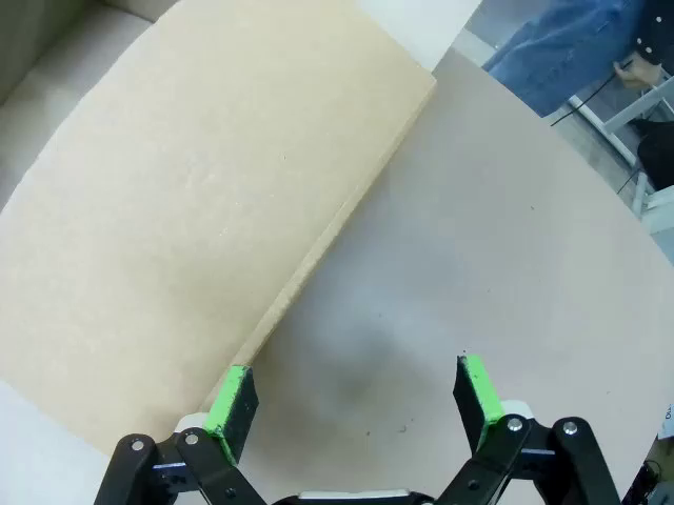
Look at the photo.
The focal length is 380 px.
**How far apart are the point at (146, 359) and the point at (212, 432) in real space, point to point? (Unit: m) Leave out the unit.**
0.054

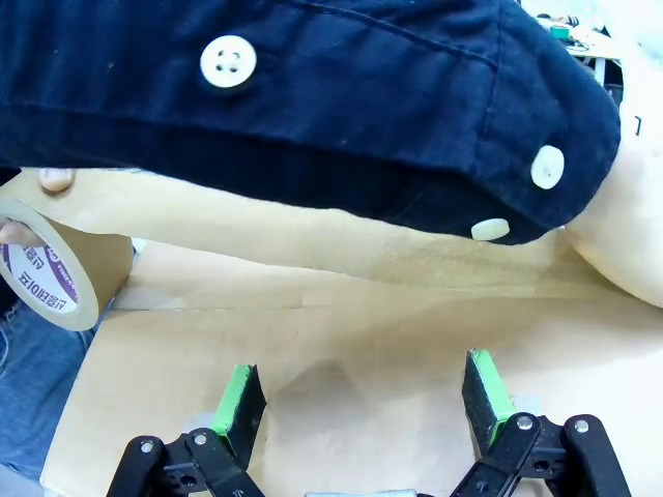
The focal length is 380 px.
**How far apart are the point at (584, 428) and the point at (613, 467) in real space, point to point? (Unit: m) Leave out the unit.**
0.021

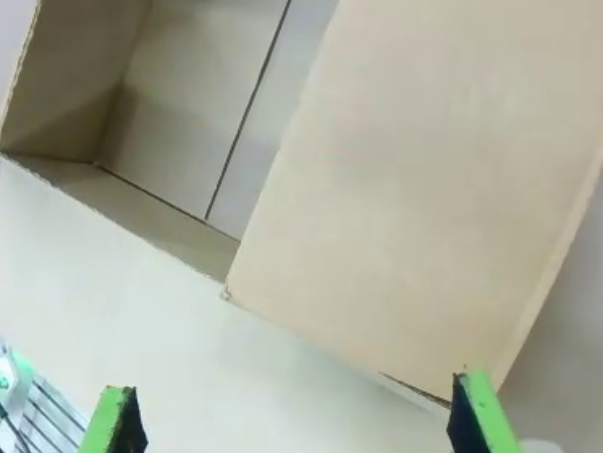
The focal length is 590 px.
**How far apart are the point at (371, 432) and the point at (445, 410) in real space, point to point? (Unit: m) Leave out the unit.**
0.040

